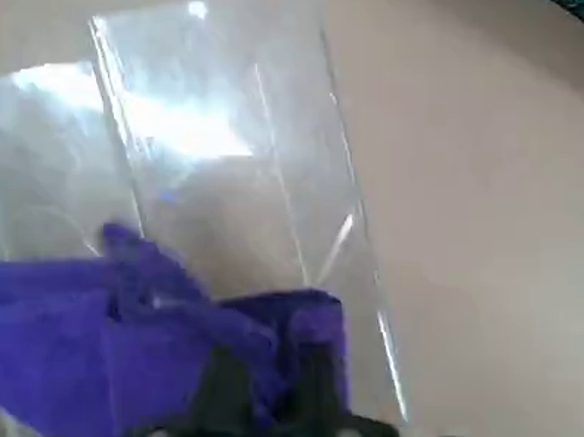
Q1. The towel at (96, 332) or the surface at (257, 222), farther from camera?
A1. The surface at (257, 222)

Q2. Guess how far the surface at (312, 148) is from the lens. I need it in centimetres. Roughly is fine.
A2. Approx. 35 centimetres

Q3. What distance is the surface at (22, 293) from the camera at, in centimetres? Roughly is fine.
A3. Approx. 23 centimetres

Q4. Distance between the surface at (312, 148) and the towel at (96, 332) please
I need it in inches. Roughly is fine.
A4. Approx. 7 inches

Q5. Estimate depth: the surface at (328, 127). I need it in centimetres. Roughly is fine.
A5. Approx. 35 centimetres

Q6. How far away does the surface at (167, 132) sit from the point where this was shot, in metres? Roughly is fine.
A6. Approx. 0.33 metres

